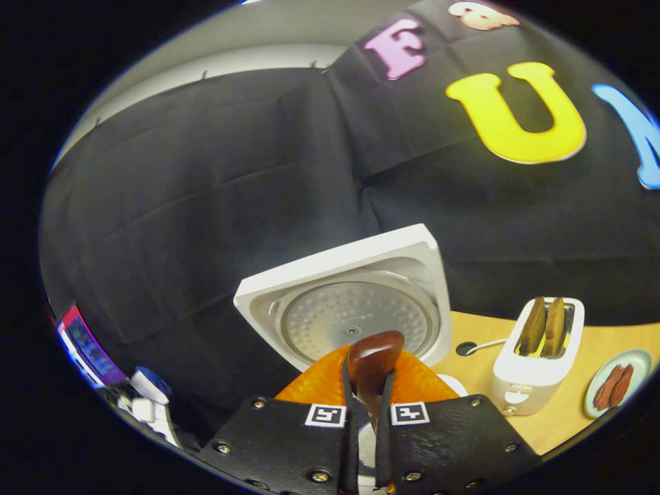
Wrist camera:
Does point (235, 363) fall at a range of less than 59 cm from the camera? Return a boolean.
false
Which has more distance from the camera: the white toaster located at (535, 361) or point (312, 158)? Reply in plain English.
point (312, 158)
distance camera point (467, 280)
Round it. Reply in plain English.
Point (467, 280) sits about 52 cm away.
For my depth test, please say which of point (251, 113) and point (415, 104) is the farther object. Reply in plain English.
Probably point (251, 113).
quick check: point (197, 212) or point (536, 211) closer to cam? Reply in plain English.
Looks like point (536, 211).
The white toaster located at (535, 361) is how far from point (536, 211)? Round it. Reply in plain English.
Looks like 37 cm.
